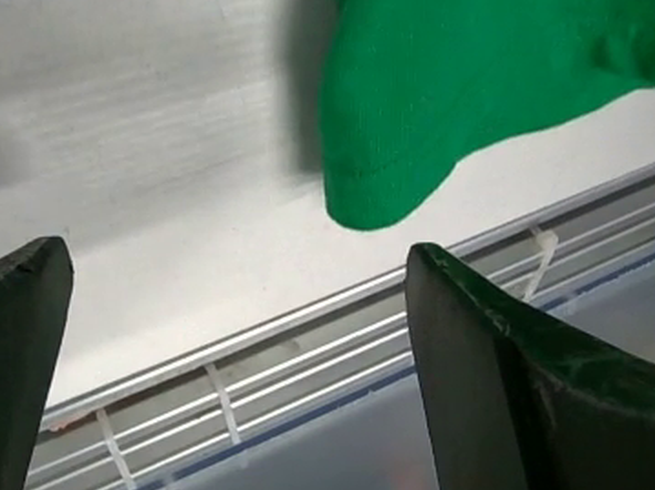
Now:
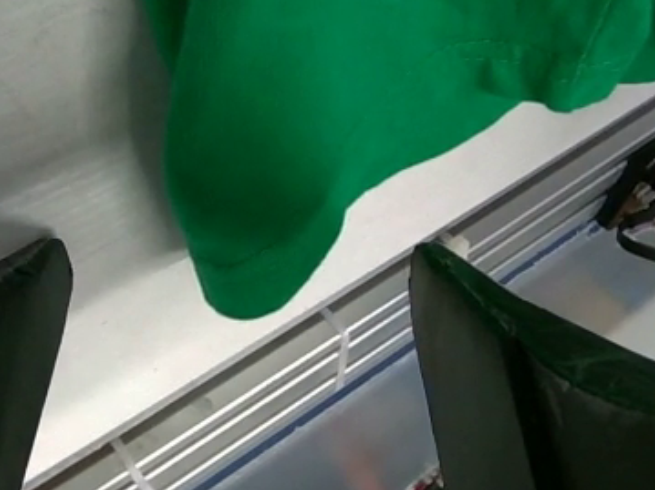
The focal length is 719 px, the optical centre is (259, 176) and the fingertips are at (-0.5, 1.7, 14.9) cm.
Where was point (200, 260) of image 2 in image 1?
[333, 169]
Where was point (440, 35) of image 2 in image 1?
[564, 6]
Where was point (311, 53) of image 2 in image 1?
out of view
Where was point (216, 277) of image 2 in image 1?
[345, 184]
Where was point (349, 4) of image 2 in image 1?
out of view
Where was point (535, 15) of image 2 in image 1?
out of view
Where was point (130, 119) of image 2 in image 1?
[299, 36]
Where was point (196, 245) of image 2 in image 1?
[330, 155]
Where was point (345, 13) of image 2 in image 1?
out of view
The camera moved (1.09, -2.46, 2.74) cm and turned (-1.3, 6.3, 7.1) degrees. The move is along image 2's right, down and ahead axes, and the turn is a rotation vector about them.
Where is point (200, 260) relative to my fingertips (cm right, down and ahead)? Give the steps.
Same point in image 1: (333, 169)
Lens distortion: small
Corrected for the turn = (333, 169) rotated by (1.3, -6.3, -7.1) degrees = (251, 149)
Disparity in y = 149 − 260 = -111 px
Pixels from centre = 149 − 176 = -27 px
Depth = (focal length × move down − pixels from centre × move ahead) / disparity = (719 × (-2.46) − (-27) × 2.74) / (-111) = (-1768.74 − (-73.98)) / (-111) = -1694.76 / (-111) = 15.3 cm
Right of the camera = (x − centre x) × depth / focal length = (200 − 259) × 15.3 / 719 = -1.3 cm
Down from the camera = (y − centre y) × depth / focal length = (260 − 176) × 15.3 / 719 = 1.8 cm
Offset = (right, down, depth) − fingertips = (-1.3, 1.8, 15.3) − (-0.5, 1.7, 14.9) = (-0.8, 0.1, 0.4) cm
Would closing now pinch that exact spot? yes
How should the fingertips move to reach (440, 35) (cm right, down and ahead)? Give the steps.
Same point in image 1: (564, 6)
Lens distortion: small
Corrected for the turn = (564, 6) rotated by (1.3, -6.3, -7.1) degrees = (453, -35)
Disparity in y = -35 − 35 = -70 px
Pixels from centre = -35 − 176 = -211 px
Depth = (focal length × move down − pixels from centre × move ahead) / disparity = (719 × (-2.46) − (-211) × 2.74) / (-70) = (-1768.74 − (-578.14)) / (-70) = -1190.6 / (-70) = 17.0 cm
Right of the camera = (x − centre x) × depth / focal length = (440 − 259) × 17.0 / 719 = 4.3 cm
Down from the camera = (y − centre y) × depth / focal length = (35 − 176) × 17.0 / 719 = -3.3 cm
Offset = (right, down, depth) − fingertips = (4.3, -3.3, 17.0) − (-0.5, 1.7, 14.9) = (4.8, -5.0, 2.1) cm
Would closing now pinch that exact spot? no
